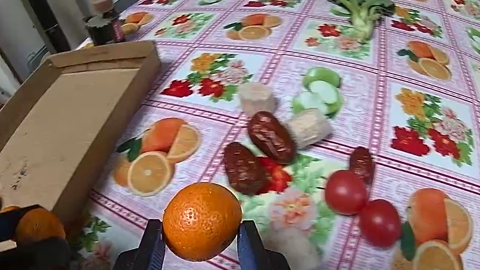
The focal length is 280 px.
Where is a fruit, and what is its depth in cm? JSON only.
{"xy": [203, 217], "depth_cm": 10.9}
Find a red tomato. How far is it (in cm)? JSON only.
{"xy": [346, 194], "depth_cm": 16.5}
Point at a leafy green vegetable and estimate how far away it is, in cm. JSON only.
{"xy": [369, 5], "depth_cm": 32.5}
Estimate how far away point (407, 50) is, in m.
0.269
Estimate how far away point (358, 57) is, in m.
0.278
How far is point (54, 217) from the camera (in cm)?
14.6
